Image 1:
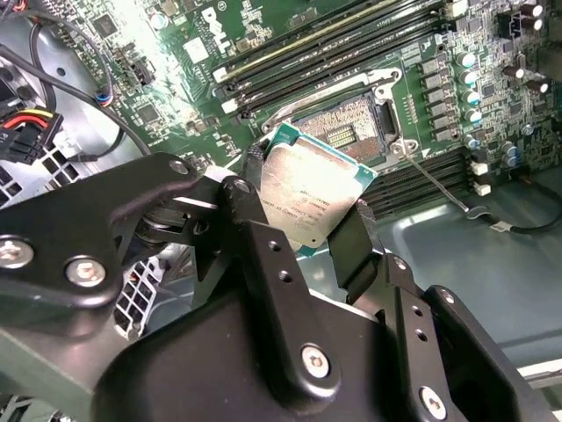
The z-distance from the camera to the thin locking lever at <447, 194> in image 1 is 27.8 cm.
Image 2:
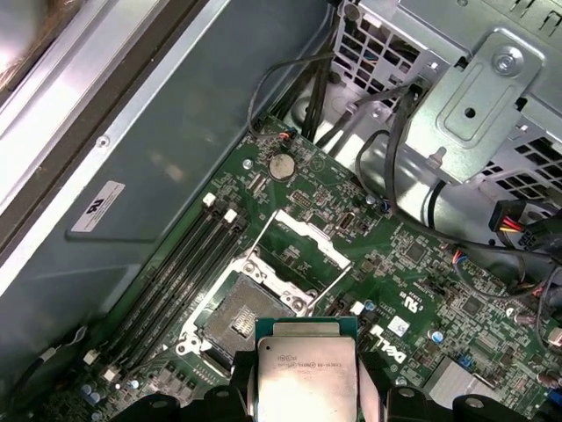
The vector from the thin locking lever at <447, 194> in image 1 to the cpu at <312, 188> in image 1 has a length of 18.0 cm.
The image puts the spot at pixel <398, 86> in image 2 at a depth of 24.5 cm.
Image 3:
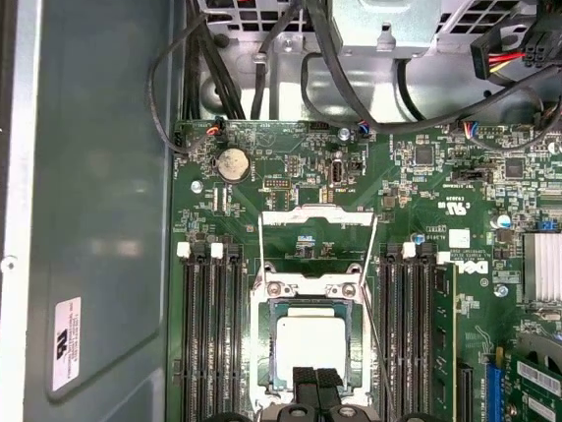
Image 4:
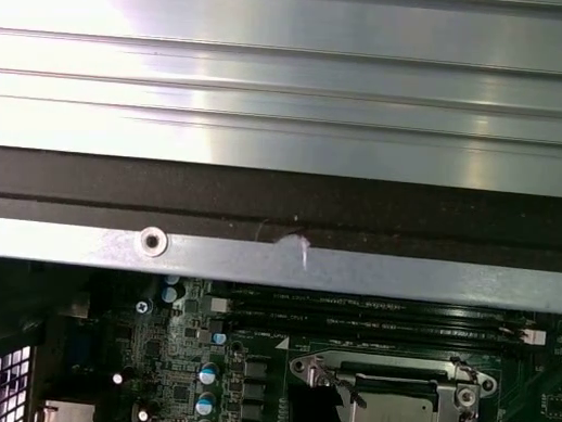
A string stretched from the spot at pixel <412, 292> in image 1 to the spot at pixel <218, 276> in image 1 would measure 6.1 cm.
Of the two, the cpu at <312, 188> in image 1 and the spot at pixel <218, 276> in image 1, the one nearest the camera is the spot at pixel <218, 276> in image 1.
